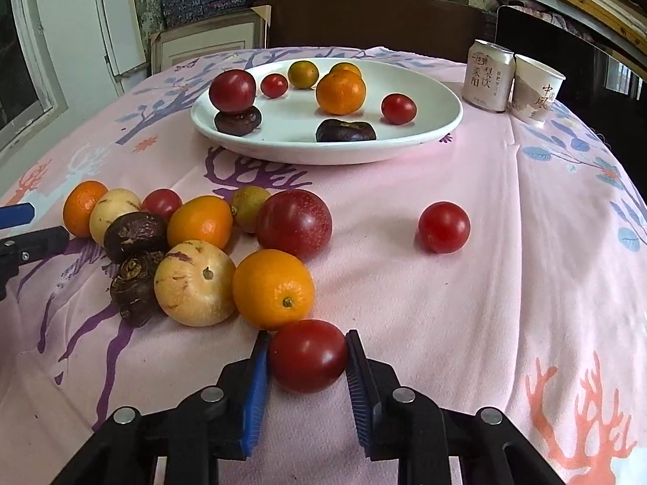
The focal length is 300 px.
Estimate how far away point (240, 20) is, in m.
0.875
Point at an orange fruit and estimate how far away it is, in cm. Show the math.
Location: (273, 289)
Edges: (235, 304), (309, 272)
Apparent span = √((309 − 235)² + (304 − 272)²) = 81 px
Real span ≈ 3.3 cm
Distance from the camera = focal length × real span ÷ apparent span = 300 × 3.3 ÷ 81 = 12.2 cm
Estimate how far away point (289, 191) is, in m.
0.145
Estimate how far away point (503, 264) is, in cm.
14.7
